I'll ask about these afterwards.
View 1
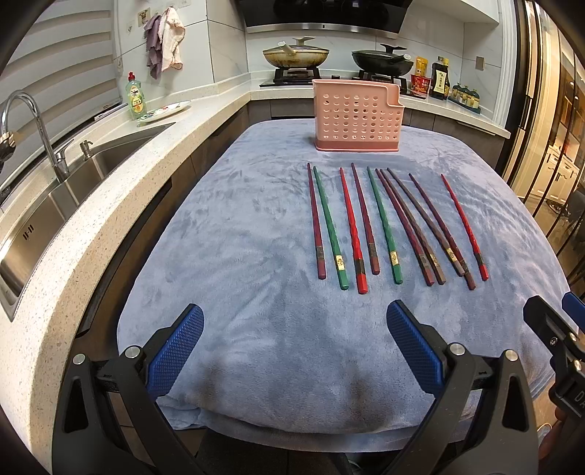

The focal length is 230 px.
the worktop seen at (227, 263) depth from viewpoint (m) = 0.241
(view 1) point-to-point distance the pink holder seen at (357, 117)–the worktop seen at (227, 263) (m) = 0.354
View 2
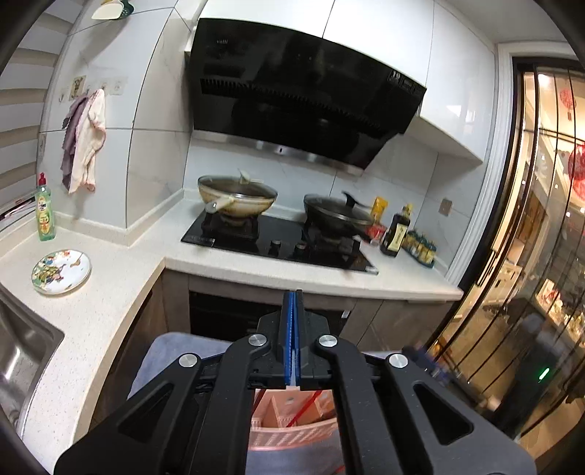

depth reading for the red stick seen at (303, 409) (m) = 0.278
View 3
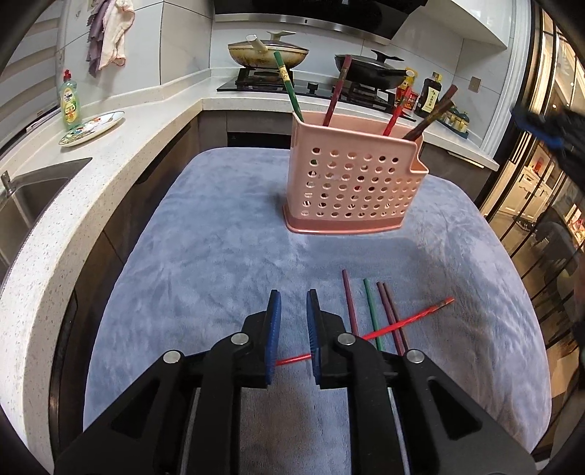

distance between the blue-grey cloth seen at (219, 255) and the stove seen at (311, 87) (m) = 0.712
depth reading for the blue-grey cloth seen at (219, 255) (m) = 0.255
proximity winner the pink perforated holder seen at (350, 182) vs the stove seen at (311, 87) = pink perforated holder
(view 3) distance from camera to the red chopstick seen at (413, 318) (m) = 0.221
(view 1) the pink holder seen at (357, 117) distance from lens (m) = 0.378
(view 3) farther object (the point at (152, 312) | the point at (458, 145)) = point at (458, 145)
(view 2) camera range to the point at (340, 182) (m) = 1.191
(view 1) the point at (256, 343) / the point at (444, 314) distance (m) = 0.183
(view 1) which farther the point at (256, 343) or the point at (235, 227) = point at (235, 227)
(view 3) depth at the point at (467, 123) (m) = 0.828
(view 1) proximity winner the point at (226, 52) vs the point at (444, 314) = point at (444, 314)
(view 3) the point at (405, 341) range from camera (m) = 0.200
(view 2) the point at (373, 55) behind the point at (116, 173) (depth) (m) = 0.102
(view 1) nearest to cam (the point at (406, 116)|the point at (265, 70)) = point at (406, 116)
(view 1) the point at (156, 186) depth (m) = 0.299
